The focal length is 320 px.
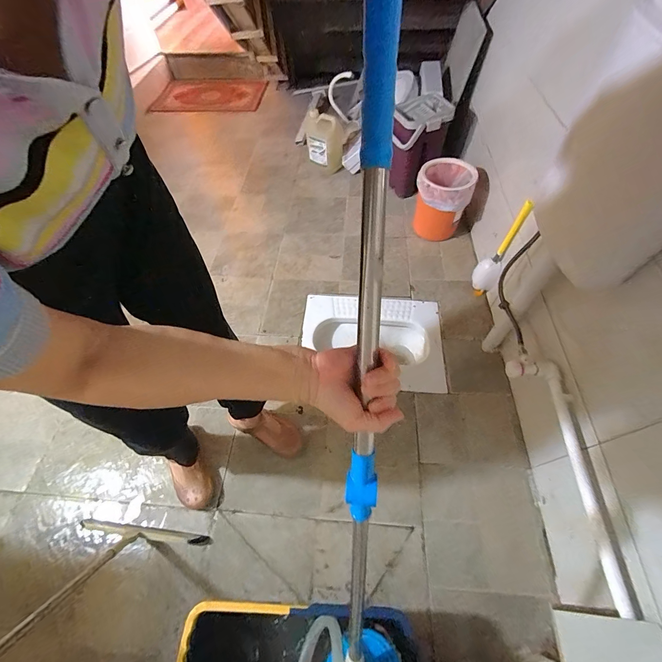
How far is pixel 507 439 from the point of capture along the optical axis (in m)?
0.989

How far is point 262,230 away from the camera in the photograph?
5.112 feet

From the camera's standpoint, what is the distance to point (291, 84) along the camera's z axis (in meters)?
2.095

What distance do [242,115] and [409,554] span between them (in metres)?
2.557

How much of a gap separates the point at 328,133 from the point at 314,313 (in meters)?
0.980

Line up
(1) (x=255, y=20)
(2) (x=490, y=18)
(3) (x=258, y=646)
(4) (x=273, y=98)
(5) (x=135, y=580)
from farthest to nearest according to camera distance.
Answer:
(4) (x=273, y=98)
(1) (x=255, y=20)
(2) (x=490, y=18)
(5) (x=135, y=580)
(3) (x=258, y=646)

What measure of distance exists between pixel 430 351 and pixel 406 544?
2.028 ft

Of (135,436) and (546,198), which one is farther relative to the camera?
(546,198)

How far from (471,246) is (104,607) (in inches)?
68.87

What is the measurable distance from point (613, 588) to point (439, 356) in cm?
71.1

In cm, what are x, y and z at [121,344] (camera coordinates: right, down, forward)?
(-18.9, 1.3, 28.9)

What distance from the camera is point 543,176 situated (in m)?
0.873

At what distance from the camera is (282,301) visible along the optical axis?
1328 mm

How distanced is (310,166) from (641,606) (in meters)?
1.934

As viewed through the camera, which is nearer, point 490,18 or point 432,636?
point 432,636

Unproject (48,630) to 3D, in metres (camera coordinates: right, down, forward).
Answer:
(-0.659, 0.698, 0.750)

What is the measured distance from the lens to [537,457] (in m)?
0.928

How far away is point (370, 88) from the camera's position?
0.959ft

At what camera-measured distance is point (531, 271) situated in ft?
3.265

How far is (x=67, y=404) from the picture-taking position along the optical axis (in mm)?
533

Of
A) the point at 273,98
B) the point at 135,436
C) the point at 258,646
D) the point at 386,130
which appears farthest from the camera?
the point at 273,98

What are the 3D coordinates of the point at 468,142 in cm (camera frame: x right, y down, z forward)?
(66.1, -90.7, 154.2)

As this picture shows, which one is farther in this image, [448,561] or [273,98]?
[273,98]
